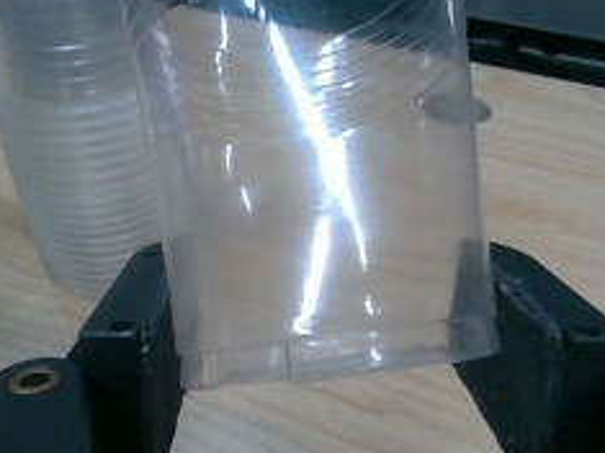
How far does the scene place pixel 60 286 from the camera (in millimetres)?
242

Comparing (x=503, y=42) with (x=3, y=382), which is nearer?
(x=3, y=382)

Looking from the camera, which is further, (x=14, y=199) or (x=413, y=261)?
(x=14, y=199)

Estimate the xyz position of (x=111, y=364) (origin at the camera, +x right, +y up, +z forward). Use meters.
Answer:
(-0.025, -0.018, 0.071)

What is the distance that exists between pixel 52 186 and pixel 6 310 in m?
0.069

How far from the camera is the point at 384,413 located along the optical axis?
20.5cm

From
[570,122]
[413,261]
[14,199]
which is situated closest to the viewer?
[413,261]

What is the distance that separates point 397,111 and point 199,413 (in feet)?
0.492

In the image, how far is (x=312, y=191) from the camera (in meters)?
0.084

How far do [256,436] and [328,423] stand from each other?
0.027 m

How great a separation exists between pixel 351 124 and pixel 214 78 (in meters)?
0.022

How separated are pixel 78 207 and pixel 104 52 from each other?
0.059 m

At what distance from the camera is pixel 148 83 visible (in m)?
0.085

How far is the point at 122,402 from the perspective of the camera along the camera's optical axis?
0.236ft

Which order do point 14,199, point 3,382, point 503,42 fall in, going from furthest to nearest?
point 503,42 → point 14,199 → point 3,382

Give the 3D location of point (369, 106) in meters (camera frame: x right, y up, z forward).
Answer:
(0.010, 0.018, 0.087)

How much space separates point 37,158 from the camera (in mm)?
194

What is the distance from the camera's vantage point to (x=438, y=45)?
0.091 metres

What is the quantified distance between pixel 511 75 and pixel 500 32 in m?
1.507

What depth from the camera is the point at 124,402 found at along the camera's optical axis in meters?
0.072

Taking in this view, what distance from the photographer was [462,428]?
0.203 m

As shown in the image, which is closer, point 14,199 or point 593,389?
point 593,389

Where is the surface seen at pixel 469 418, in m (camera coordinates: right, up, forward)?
(0.062, -0.071, 0.206)
